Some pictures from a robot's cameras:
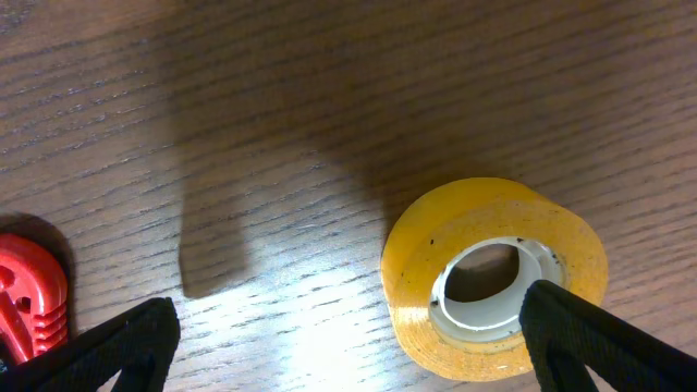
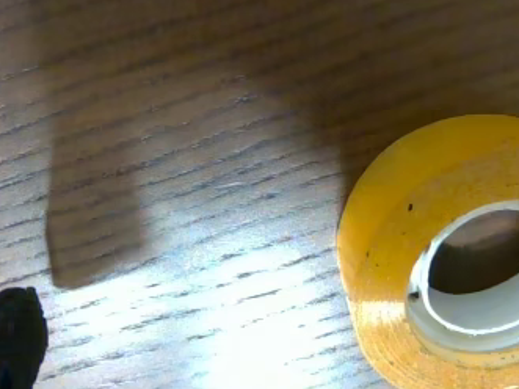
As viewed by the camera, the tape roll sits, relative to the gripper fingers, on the right.
